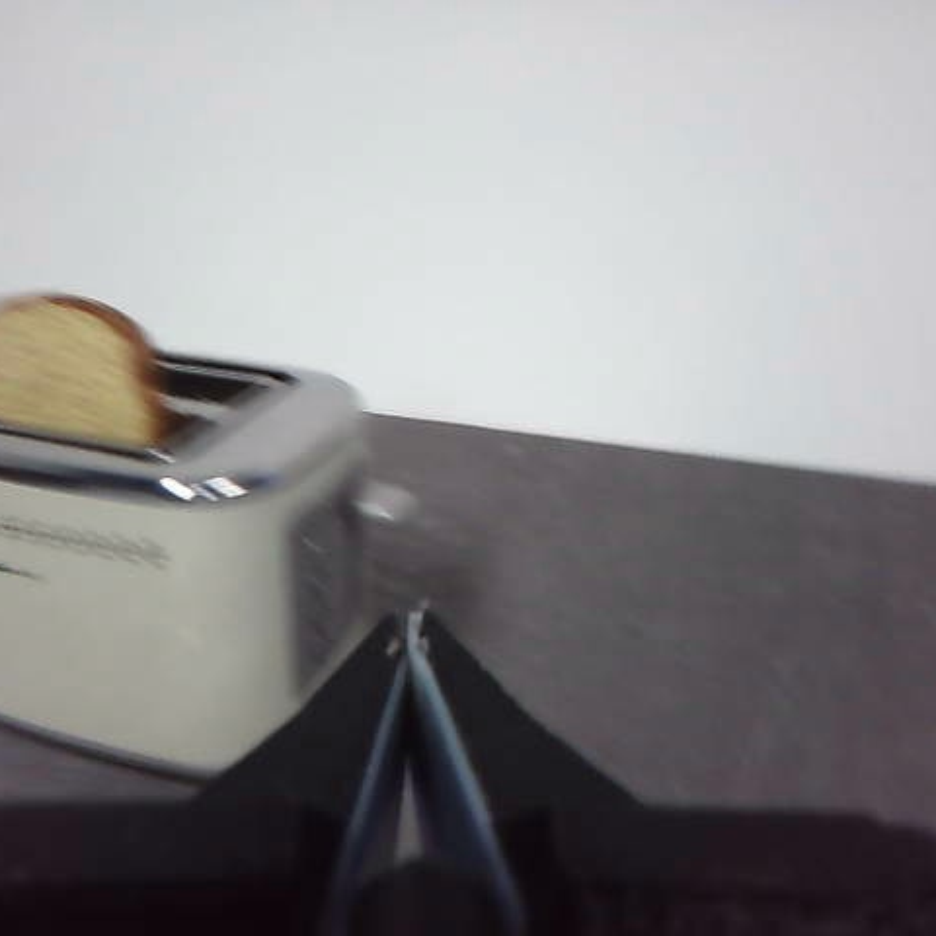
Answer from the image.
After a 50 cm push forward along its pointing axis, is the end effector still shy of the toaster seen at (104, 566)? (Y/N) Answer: N
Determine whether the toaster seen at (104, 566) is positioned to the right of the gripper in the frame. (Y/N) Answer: N
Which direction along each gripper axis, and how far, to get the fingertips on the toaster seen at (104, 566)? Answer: 13.6 cm left, 11.2 cm down, 24.5 cm forward
